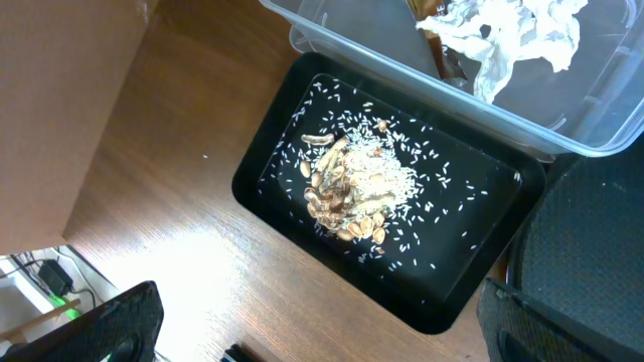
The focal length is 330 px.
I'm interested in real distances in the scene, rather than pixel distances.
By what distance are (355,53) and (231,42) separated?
0.22 m

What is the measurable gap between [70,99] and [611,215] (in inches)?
24.90

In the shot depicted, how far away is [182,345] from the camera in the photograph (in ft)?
1.47

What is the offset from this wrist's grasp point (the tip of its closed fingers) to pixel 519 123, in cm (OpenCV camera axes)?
(13.8, -7.5, 13.1)

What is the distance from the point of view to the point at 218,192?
43.3 centimetres

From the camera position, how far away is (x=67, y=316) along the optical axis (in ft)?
5.61

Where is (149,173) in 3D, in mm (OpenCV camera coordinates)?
(-253, -13, 474)

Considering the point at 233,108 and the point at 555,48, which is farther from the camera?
the point at 233,108

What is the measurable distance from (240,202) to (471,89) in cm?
27.6

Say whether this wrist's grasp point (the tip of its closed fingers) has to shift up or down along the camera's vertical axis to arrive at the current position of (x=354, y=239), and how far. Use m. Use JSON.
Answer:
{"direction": "down", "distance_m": 0.031}

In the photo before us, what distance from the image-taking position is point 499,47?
0.938 feet

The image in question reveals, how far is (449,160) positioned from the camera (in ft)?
1.10

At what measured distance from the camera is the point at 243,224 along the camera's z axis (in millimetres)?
419

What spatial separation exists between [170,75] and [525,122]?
0.45 metres

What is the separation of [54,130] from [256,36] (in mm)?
302

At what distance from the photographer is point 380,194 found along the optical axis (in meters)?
0.35

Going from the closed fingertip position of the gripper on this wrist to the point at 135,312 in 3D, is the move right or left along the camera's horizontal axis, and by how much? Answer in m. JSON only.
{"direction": "left", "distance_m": 0.047}

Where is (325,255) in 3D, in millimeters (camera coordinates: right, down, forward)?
(3, 83, 370)

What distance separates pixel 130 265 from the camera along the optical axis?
0.48 m

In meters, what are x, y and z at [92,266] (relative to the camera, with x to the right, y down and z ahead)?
(-0.367, 0.135, 0.514)

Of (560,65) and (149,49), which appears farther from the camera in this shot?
(149,49)

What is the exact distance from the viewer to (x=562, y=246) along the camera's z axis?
0.30 m

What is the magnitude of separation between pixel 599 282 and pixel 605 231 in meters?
0.04

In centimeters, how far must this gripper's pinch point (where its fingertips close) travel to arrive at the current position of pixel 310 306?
31.1

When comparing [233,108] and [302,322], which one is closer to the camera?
[302,322]

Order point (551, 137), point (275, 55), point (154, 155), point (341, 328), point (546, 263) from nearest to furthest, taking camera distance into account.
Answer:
1. point (551, 137)
2. point (546, 263)
3. point (341, 328)
4. point (275, 55)
5. point (154, 155)

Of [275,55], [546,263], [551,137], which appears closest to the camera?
[551,137]
